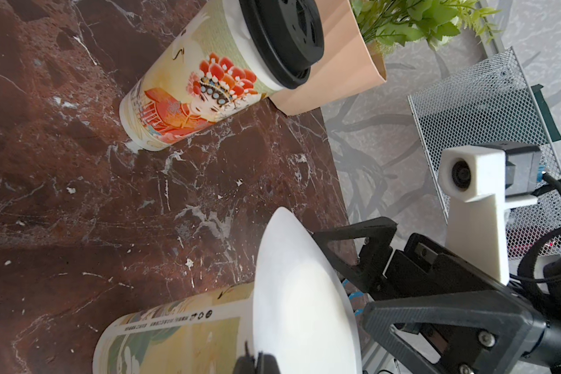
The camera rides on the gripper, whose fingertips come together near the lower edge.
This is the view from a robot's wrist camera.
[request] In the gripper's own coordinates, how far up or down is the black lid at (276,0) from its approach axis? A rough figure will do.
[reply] up 11 cm
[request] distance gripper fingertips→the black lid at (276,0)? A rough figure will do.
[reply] 19 cm
